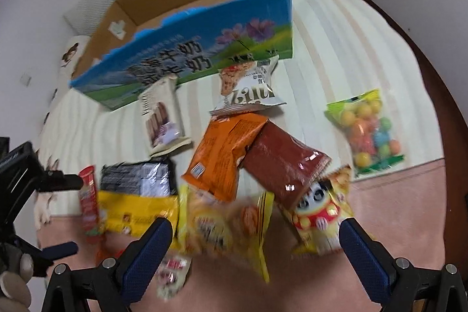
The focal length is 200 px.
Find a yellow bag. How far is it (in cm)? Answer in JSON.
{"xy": [215, 228], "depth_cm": 20.1}
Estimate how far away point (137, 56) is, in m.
0.19
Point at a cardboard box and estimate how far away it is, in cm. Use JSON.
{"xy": [219, 10], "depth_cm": 15.4}
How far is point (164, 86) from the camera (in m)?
0.24
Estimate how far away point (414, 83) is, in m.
0.20
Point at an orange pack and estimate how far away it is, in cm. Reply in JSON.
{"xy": [213, 171], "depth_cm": 21.4}
